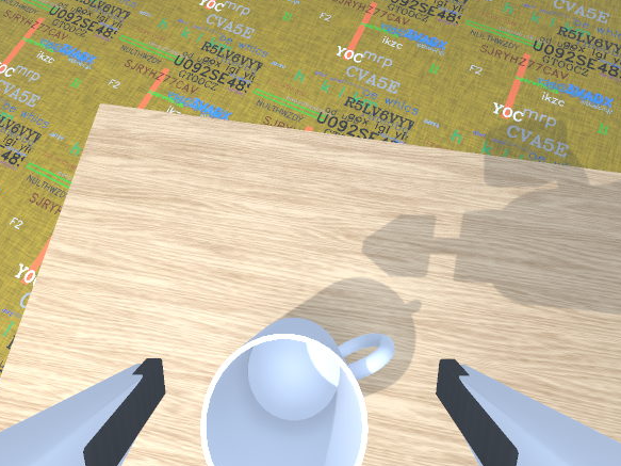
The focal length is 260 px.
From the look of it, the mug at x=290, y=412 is 22.8 cm from the camera.
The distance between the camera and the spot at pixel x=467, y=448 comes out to 22.8 cm.
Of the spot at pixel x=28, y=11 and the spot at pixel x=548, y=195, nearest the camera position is the spot at pixel x=548, y=195.
